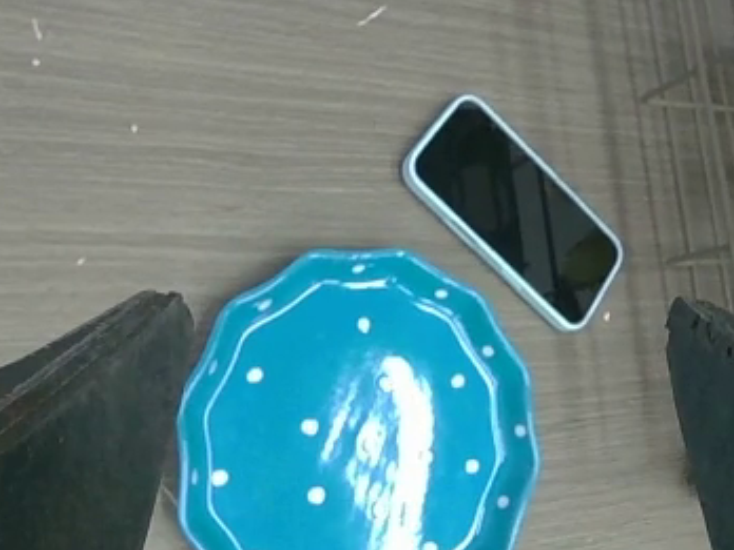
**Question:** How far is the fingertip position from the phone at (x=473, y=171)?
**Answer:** About 350 millimeters straight-line.

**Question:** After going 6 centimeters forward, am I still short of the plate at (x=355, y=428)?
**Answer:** yes

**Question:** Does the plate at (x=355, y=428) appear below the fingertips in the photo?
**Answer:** Yes.

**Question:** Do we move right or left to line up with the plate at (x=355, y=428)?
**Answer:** Should be left.

